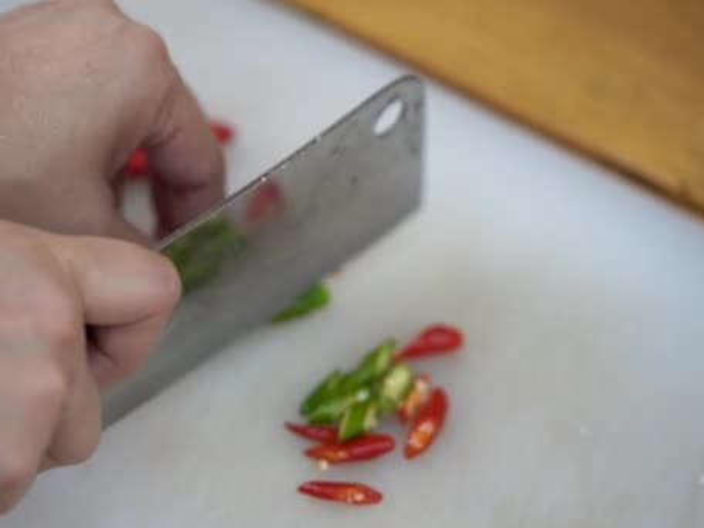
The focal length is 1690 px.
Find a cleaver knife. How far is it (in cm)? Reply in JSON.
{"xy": [286, 233], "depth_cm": 67.2}
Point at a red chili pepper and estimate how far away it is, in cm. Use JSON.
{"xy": [341, 491], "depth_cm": 63.9}
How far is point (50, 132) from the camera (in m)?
0.610
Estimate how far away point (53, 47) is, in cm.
62.4
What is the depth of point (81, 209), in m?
0.614
